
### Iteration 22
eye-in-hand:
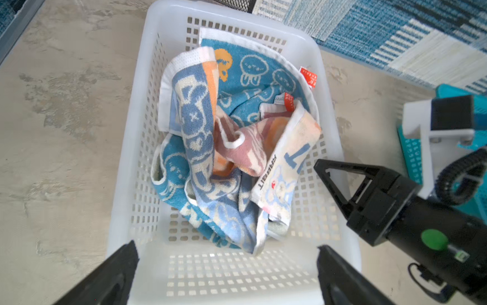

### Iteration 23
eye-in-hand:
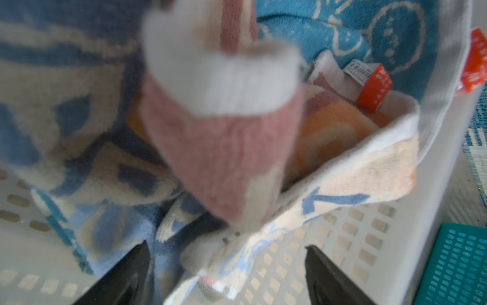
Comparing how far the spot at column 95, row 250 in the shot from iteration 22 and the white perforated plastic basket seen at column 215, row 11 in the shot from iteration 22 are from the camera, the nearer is the spot at column 95, row 250 in the shot from iteration 22.
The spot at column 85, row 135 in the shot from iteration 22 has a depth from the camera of 0.26 m.
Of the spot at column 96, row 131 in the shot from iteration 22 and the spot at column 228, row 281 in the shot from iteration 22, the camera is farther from the spot at column 96, row 131 in the shot from iteration 22.
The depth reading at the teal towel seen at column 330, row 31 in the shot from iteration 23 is 0.13 m.
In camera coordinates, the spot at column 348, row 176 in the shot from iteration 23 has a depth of 0.11 m.
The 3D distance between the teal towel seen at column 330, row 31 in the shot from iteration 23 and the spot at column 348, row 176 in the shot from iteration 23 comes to 0.09 m.
